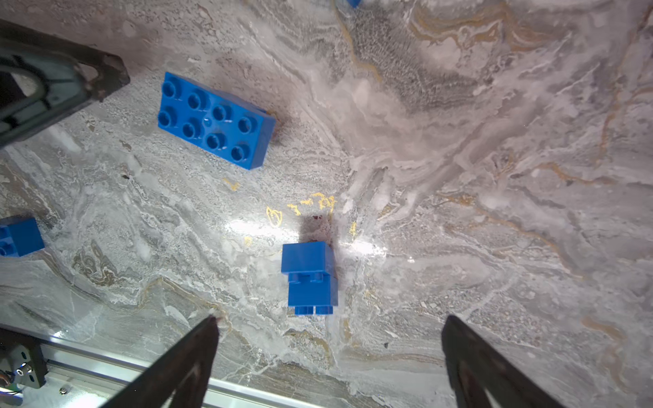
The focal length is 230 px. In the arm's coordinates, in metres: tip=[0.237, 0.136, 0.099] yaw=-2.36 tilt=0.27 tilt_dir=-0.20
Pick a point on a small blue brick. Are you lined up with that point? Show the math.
Small blue brick: at (307, 259)
Spot straight below the gripper: (345, 238)
Offset right in the picture: about -0.025 m
Offset up in the picture: about -0.005 m
Picture right, in the arm's axes = (cos(yaw), sin(yaw)) = (cos(-2.36), sin(-2.36)) = (-0.710, -0.704)
Picture up, in the arm's axes = (-sin(yaw), cos(yaw)) = (0.704, -0.710)
Move = offset right * picture right + offset up * picture up = -0.025 * (-0.710, -0.704) + (-0.005) * (0.704, -0.710) = (0.014, 0.021) m
New position = tip + move = (0.237, 0.136) + (0.014, 0.021) = (0.251, 0.157) m
Length of the move = sqrt(0.014^2 + 0.021^2) = 0.025 m
Lined up (within 0.02 m)? 0.025 >= 0.02, so no
